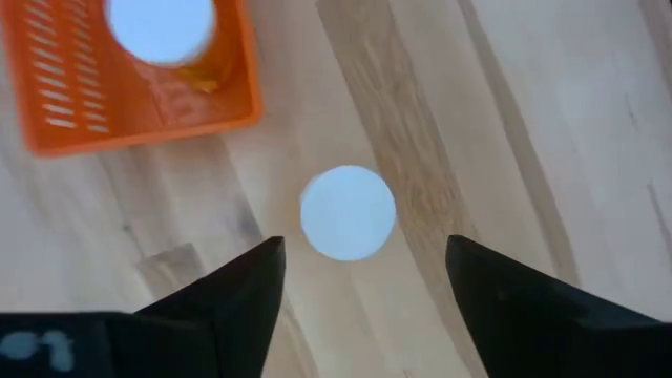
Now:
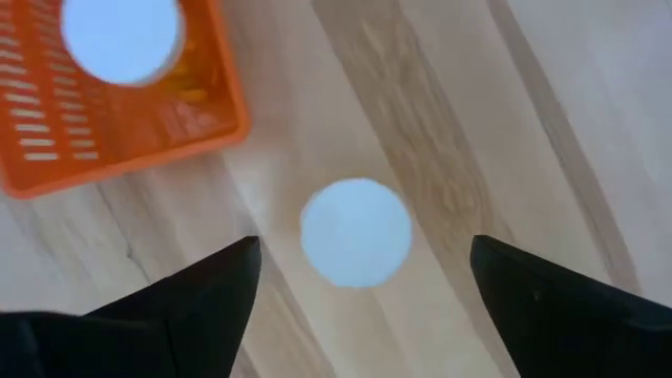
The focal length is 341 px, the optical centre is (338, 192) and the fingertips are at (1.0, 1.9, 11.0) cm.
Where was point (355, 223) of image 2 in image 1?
[348, 204]
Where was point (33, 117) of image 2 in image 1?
[57, 86]
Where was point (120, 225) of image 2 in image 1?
[119, 198]
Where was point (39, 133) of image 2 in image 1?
[60, 102]
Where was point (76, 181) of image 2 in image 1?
[88, 148]
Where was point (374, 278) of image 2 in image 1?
[360, 254]
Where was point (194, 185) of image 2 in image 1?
[196, 167]
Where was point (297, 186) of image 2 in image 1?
[292, 176]
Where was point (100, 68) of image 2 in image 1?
[137, 48]
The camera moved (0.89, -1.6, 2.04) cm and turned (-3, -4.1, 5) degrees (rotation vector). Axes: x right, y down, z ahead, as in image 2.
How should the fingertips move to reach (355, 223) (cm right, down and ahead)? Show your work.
Match in image 1: (348, 204)
Lens distortion: small
Corrected for the turn = (348, 204) rotated by (3, 4.1, -5) degrees = (373, 184)
Disparity in y = 184 - 223 = -39 px
Pixels from centre = 184 - 192 = -8 px
Depth = (focal length * move down - pixels from centre * move ahead) / disparity = (341 * (-1.6) - (-8) * 2.04) / (-39) = (-545.6 - (-16.32)) / (-39) = -529.28 / (-39) = 13.6 cm
Right of the camera = (x - centre x) * depth / focal length = (355 - 338) * 13.6 / 341 = 0.7 cm
Down from the camera = (y - centre y) * depth / focal length = (223 - 192) * 13.6 / 341 = 1.2 cm
Offset = (right, down, depth) - fingertips = (0.7, 1.2, 13.6) - (1.0, 1.9, 11.0) = (-0.3, -0.7, 2.6) cm
Between the fingers? no
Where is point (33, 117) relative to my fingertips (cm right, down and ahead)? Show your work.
Match in image 1: (57, 86)
Lens distortion: small
Corrected for the turn = (57, 86) rotated by (3, 4.1, -5) degrees = (83, 96)
Disparity in x = 83 - 33 = 50 px
Pixels from centre = 83 - 338 = -255 px
Depth = (focal length * move right - pixels from centre * move ahead) / disparity = (341 * 0.89 - (-255) * 2.04) / 50 = (303.49 - (-520.2)) / 50 = 823.69 / 50 = 16.5 cm
Right of the camera ≈ -15.0 cm
Down from the camera ≈ -3.7 cm
Offset = (right, down, depth) - fingertips = (-15.0, -3.7, 16.5) - (1.0, 1.9, 11.0) = (-16.0, -5.6, 5.5) cm
Between the fingers? no
